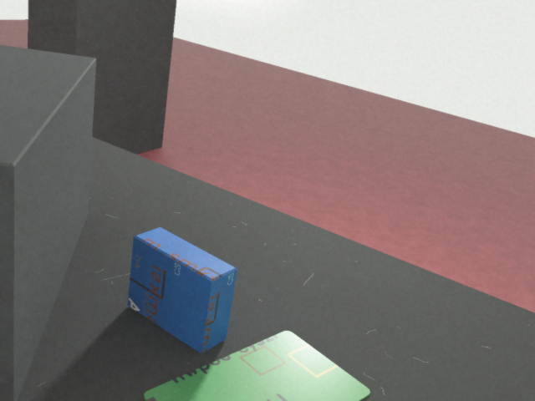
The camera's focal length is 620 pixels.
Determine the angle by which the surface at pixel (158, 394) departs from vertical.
90°

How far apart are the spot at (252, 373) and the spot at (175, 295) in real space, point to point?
5.0 cm

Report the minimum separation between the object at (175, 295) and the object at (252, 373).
0.7 cm

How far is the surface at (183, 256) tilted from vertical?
90°

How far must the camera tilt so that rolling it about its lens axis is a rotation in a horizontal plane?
67°

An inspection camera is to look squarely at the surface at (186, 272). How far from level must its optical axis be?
1°

